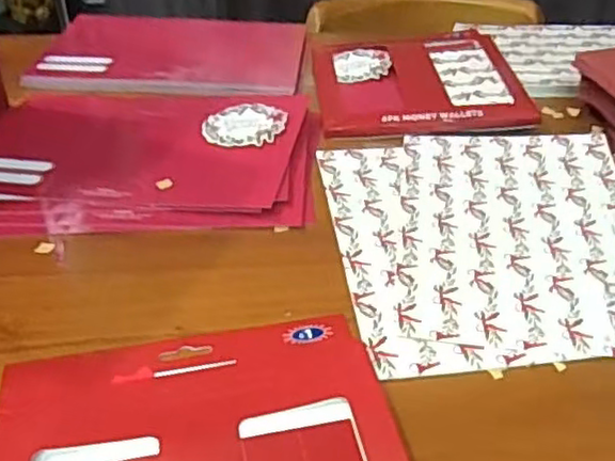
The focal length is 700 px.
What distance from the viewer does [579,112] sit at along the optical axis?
2.144 ft

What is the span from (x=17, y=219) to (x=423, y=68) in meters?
0.383

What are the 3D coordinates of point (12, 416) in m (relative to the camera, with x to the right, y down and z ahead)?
(-0.149, 0.096, 0.373)

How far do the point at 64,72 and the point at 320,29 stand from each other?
475 millimetres

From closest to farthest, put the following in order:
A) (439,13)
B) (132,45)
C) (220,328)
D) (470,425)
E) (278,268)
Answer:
(470,425) → (220,328) → (278,268) → (132,45) → (439,13)

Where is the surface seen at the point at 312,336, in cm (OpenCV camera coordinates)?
(0.4, 6.4, 42.0)

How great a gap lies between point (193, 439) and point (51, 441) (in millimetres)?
69

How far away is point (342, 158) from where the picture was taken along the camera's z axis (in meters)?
0.585

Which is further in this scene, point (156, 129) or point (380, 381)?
point (156, 129)

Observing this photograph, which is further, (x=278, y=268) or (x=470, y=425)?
(x=278, y=268)

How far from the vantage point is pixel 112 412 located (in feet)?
1.231

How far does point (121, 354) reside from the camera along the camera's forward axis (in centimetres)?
40.9

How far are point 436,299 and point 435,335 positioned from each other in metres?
0.034

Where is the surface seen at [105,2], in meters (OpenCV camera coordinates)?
(-0.372, -0.425, 1.375)

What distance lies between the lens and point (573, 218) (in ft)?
1.663

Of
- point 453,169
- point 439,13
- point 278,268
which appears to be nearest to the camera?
point 278,268

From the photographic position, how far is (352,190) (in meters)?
0.543

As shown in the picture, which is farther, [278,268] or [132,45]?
[132,45]

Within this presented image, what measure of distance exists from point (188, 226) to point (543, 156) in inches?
11.58

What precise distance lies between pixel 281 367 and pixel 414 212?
17.9 centimetres

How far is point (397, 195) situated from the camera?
0.540 metres

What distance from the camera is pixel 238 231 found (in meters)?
0.506

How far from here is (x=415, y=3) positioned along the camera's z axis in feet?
3.587
